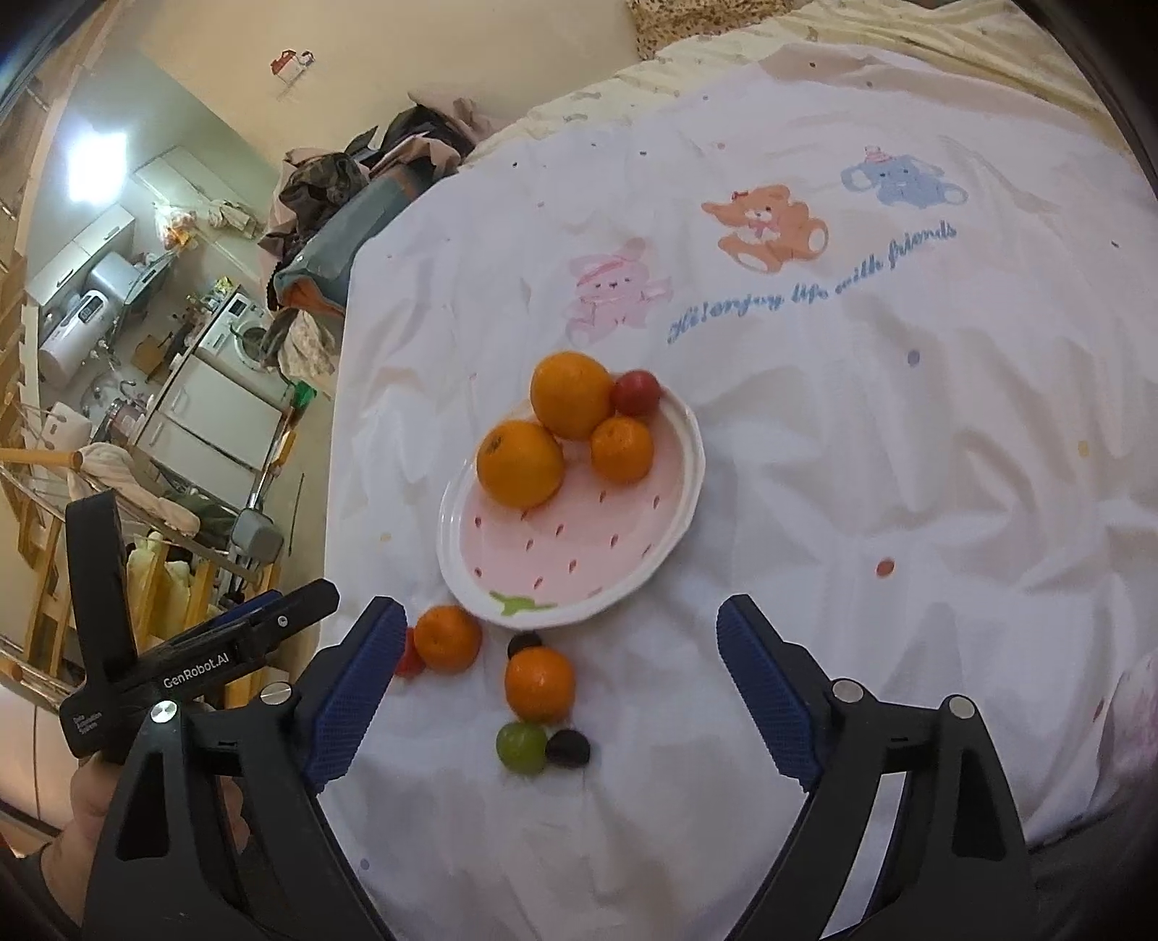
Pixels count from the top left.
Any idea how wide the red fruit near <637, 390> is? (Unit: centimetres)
3.2 cm.
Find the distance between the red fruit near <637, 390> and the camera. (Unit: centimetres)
28.1 cm.
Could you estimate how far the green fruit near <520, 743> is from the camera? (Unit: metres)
0.209 m.
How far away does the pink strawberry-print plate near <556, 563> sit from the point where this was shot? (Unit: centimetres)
28.9 cm.
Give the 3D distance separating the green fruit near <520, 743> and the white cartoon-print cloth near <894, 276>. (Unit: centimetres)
38.6 cm.
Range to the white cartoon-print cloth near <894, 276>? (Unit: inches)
8.9 in.
